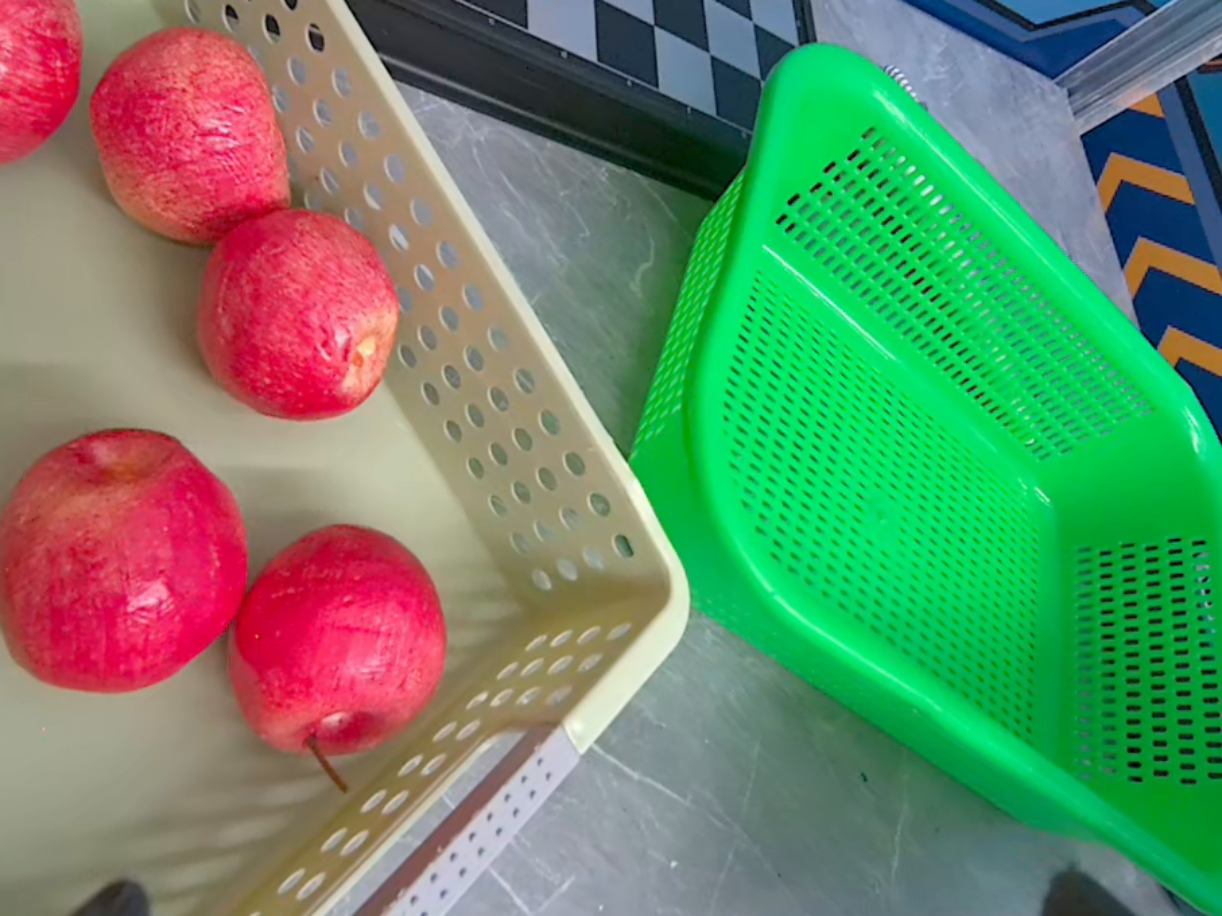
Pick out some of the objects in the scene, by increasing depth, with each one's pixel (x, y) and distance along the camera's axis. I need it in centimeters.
- red apple: [340, 641], 24.2 cm
- red apple: [298, 315], 26.4 cm
- red apple: [190, 142], 26.4 cm

